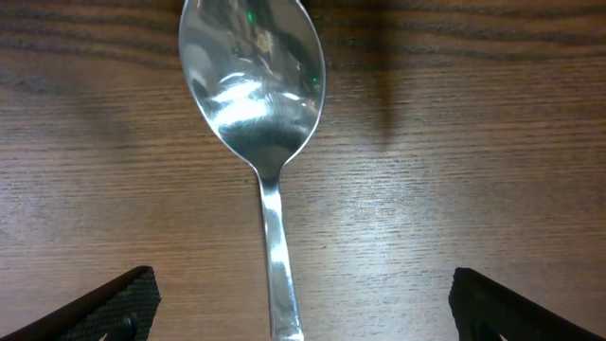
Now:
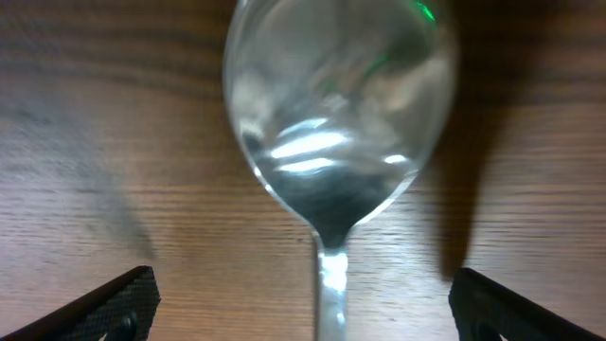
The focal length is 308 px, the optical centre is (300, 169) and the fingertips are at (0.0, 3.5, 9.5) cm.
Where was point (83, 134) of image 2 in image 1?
[73, 101]
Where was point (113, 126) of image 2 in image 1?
[97, 93]
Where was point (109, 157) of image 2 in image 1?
[94, 119]
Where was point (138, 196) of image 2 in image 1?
[118, 151]
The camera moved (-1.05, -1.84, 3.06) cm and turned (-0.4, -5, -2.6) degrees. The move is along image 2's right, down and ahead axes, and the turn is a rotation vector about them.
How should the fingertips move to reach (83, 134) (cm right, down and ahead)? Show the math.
Same point in image 1: (73, 101)
Lens distortion: small
Corrected for the turn = (73, 101) rotated by (0.4, 5, 2.6) degrees = (115, 94)
Shift in y = 94 - 134 = -40 px
Pixels from centre = 94 - 169 = -75 px
Depth = (focal length · move down - pixels from centre · move ahead) / shift = (308 · (-1.84) - (-75) · 3.06) / (-40) = (-566.72 - (-229.5)) / (-40) = -337.22 / (-40) = 8.4 cm
Right of the camera = (x - centre x) · depth / focal length = (83 - 300) · 8.4 / 308 = -5.9 cm
Down from the camera = (y - centre y) · depth / focal length = (134 - 169) · 8.4 / 308 = -1.0 cm
Offset = (right, down, depth) - fingertips = (-5.9, -1.0, 8.4) - (0.0, 3.5, 9.5) = (-5.9, -4.5, -1.1) cm
Would closing now pinch that exact spot? no
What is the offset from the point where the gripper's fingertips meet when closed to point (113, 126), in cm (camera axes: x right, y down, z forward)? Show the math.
Same point in image 1: (97, 93)
Lens distortion: small
Corrected for the turn = (97, 93) rotated by (0.4, 5, 2.6) degrees = (137, 87)
Shift in y = 87 - 126 = -39 px
Pixels from centre = 87 - 169 = -82 px
Depth = (focal length · move down - pixels from centre · move ahead) / shift = (308 · (-1.84) - (-82) · 3.06) / (-39) = (-566.72 - (-250.92)) / (-39) = -315.8 / (-39) = 8.1 cm
Right of the camera = (x - centre x) · depth / focal length = (113 - 300) · 8.1 / 308 = -4.9 cm
Down from the camera = (y - centre y) · depth / focal length = (126 - 169) · 8.1 / 308 = -1.1 cm
Offset = (right, down, depth) - fingertips = (-4.9, -1.1, 8.1) - (0.0, 3.5, 9.5) = (-4.9, -4.6, -1.4) cm
Would closing now pinch that exact spot? no
